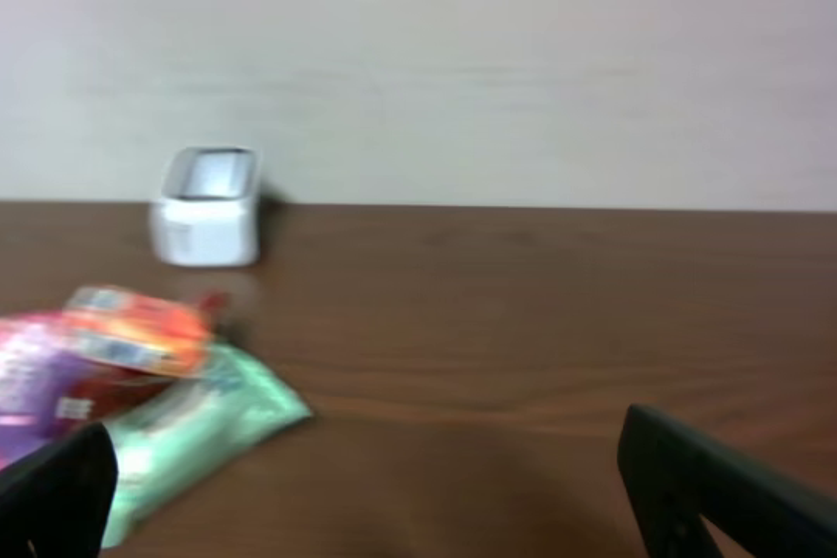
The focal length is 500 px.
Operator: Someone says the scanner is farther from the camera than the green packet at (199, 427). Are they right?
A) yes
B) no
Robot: A
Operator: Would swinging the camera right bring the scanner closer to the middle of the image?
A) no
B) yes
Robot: A
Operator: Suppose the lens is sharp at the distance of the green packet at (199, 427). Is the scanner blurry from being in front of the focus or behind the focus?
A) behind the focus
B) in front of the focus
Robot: A
